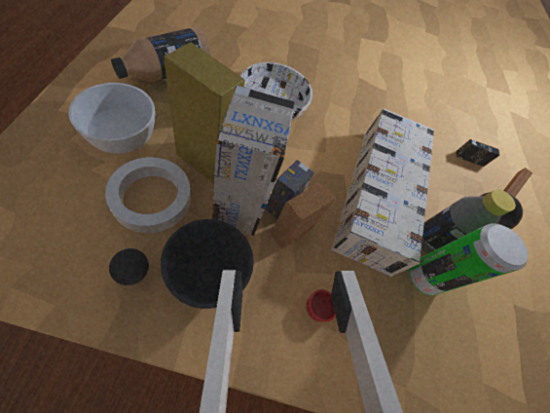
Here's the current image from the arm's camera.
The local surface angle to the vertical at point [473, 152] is 1°.
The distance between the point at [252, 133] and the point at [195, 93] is 102 mm.
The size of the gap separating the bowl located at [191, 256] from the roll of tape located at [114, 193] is 35 mm.
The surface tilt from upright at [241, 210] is 0°.
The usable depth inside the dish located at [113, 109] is 37 mm.
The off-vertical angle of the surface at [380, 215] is 90°.
